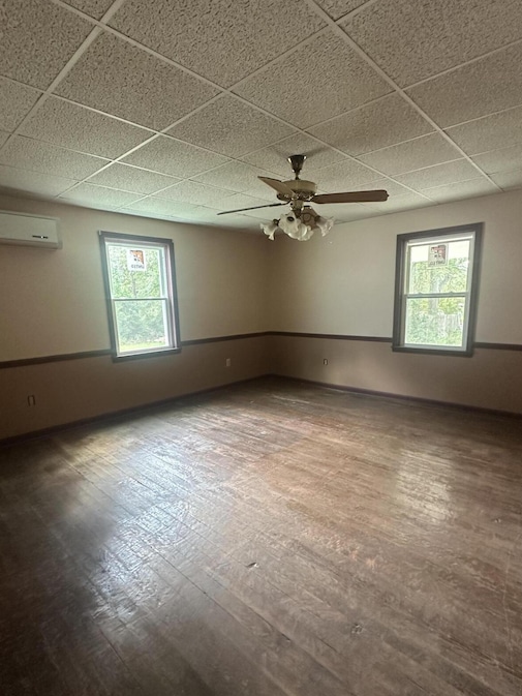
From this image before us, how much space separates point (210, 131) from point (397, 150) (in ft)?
4.65

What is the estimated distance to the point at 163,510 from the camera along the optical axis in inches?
97.2

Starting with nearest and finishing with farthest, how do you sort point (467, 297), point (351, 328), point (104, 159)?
1. point (104, 159)
2. point (467, 297)
3. point (351, 328)

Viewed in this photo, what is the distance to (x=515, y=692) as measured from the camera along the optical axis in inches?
48.6

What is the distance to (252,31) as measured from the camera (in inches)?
60.3

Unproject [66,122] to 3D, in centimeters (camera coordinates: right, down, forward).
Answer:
(-117, -134, 224)

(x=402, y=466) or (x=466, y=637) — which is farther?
(x=402, y=466)

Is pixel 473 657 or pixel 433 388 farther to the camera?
pixel 433 388

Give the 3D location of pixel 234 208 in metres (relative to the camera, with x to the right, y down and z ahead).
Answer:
(-0.32, -1.67, 4.43)

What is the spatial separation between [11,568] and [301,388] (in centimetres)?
440

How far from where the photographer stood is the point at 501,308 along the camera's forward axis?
4.10m

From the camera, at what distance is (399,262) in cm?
485

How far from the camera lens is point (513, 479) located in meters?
2.72

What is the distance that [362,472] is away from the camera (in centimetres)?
292

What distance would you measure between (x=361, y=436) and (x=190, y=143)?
303cm

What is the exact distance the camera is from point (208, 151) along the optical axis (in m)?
2.73

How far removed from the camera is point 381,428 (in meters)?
3.89

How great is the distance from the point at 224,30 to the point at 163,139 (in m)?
1.11

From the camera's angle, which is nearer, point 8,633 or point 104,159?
point 8,633

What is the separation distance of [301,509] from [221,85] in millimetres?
2569

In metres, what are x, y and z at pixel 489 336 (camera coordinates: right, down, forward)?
(2.71, -0.12, 4.20)

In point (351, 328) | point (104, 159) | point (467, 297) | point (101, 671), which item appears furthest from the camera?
point (351, 328)

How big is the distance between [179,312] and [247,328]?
143 centimetres
